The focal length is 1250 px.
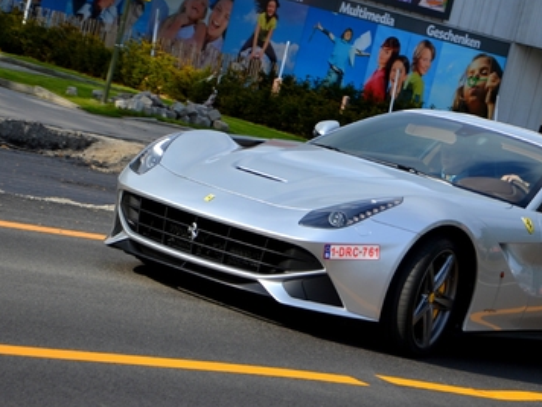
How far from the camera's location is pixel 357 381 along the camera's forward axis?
643 centimetres

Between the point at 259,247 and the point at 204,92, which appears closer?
the point at 259,247

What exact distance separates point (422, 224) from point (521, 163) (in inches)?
56.1

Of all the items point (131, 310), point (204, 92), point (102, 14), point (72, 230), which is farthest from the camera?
point (102, 14)

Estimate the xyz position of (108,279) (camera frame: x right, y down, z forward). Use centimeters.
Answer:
(-95, 44, 746)

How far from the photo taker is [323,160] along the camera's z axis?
24.9ft

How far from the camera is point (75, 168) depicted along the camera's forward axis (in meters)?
12.8

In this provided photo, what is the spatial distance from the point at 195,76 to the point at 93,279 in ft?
59.0

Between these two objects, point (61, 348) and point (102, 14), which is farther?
point (102, 14)

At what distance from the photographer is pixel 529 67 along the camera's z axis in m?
36.8

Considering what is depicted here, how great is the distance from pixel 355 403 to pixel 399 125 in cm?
282

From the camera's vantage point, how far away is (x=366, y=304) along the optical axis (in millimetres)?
6707

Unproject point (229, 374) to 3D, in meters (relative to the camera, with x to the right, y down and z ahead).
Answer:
(-0.19, 0.80, 5.95)

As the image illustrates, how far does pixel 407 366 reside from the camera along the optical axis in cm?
697

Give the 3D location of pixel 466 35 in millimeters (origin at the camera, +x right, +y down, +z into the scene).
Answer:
(5541, -4746, 35190)

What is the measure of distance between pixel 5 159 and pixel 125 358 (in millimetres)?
6524

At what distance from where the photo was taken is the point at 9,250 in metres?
7.70

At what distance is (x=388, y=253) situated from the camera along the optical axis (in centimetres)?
666

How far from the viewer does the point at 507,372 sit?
779cm

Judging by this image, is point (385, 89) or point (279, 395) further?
point (385, 89)

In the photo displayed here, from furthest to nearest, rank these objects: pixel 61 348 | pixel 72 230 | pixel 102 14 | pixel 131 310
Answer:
pixel 102 14 → pixel 72 230 → pixel 131 310 → pixel 61 348

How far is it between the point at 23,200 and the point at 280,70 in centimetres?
2266

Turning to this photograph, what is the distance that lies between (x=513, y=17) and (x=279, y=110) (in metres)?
12.7
